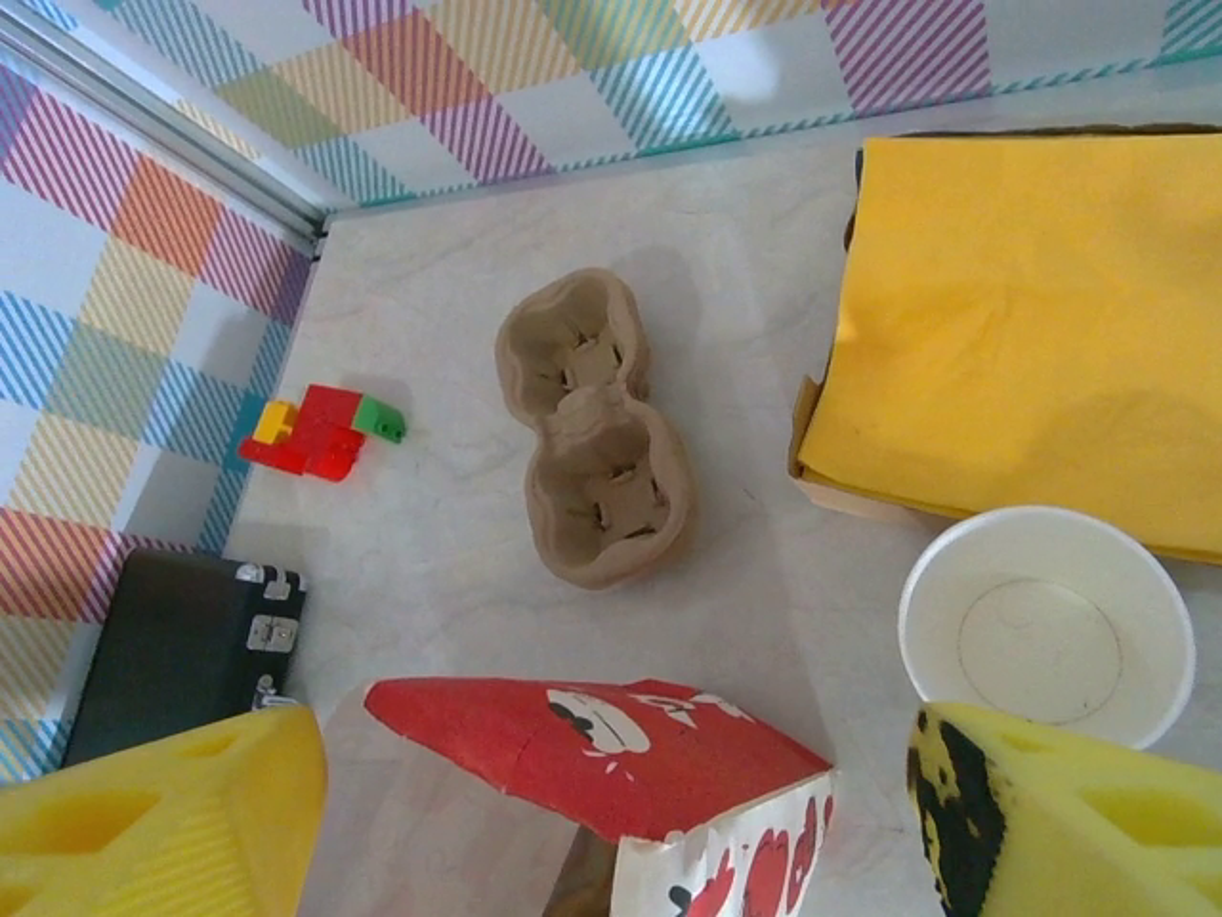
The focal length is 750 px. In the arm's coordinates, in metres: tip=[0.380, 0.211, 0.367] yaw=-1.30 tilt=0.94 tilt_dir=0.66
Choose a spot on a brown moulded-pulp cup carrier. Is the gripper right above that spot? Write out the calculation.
Brown moulded-pulp cup carrier: at (608, 476)
Spot straight below the gripper: (933, 757)
Gap right in the image: about -0.174 m
Gap up in the image: about 0.178 m
Image right, in the arm's axes = (cos(yaw), sin(yaw)) = (cos(-1.30), sin(-1.30)) = (0.267, -0.964)
Image up, in the arm's axes = (-sin(yaw), cos(yaw)) = (0.964, 0.267)
Move = gap right * image right + gap up * image up = -0.174 * (0.267, -0.964) + 0.178 * (0.964, 0.267) = (0.125, 0.215) m
New position = tip + move = (0.380, 0.211) + (0.125, 0.215) = (0.505, 0.426) m
Length of the move = sqrt(0.125^2 + 0.215^2) = 0.249 m
Lined up (within 0.02 m)? 0.249 >= 0.02, so no
